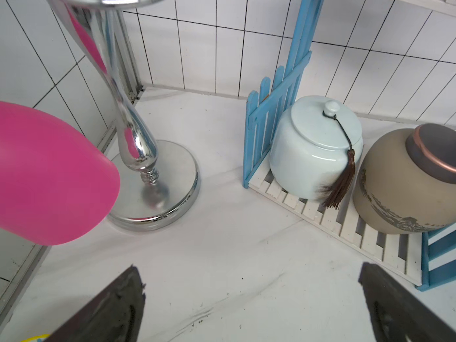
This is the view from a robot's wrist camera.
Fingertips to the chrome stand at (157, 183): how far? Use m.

0.277 metres

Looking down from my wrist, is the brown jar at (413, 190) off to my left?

No

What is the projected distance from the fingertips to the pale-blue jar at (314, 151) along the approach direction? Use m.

0.192 metres

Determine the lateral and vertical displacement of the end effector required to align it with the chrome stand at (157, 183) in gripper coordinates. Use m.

0.136 metres to the left and 0.107 metres down

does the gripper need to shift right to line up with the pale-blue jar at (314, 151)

Yes

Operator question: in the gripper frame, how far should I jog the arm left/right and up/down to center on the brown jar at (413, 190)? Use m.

0.189 metres to the right and 0.065 metres down

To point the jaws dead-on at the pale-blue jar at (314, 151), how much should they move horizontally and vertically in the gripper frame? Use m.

0.087 metres to the right and 0.045 metres down

